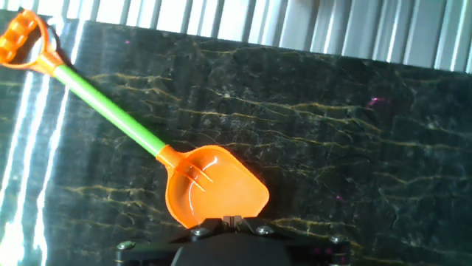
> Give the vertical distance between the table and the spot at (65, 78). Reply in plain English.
Relative to the table, the height of the spot at (65, 78) is 18mm.
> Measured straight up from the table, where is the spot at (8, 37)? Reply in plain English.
Relative to the table, the height of the spot at (8, 37) is 15mm.
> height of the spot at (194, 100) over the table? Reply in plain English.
Relative to the table, the height of the spot at (194, 100) is 0mm.
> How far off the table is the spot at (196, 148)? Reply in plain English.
The spot at (196, 148) is 19mm above the table.
